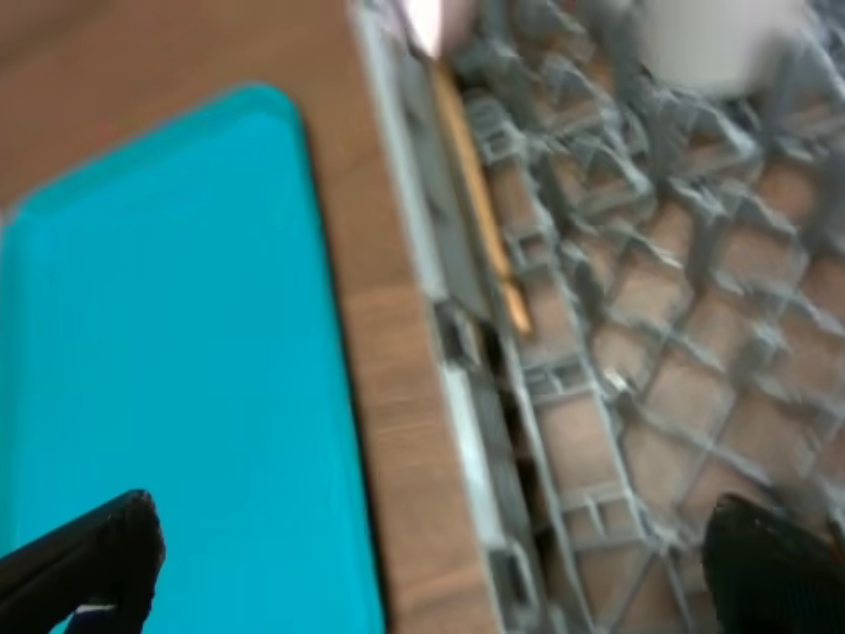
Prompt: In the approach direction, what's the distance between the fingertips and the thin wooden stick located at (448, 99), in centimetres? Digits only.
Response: 29.5

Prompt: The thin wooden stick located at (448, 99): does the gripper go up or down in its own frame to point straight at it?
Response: up

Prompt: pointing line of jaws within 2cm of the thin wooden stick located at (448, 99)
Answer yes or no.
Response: no

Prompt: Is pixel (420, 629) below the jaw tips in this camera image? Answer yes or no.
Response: yes

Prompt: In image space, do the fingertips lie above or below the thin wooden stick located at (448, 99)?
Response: below

